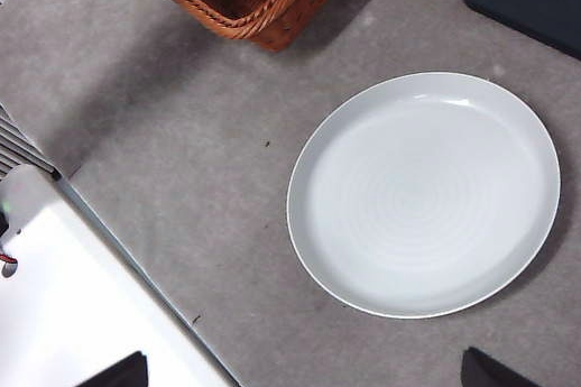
**Does the white plate at (x=424, y=189) measure wider than 10 cm across?
[a] Yes [b] No**
[a] Yes

**What distance separates the white plate at (x=424, y=189) from the camera?
[a] 36.3 cm [b] 57.5 cm**
[a] 36.3 cm

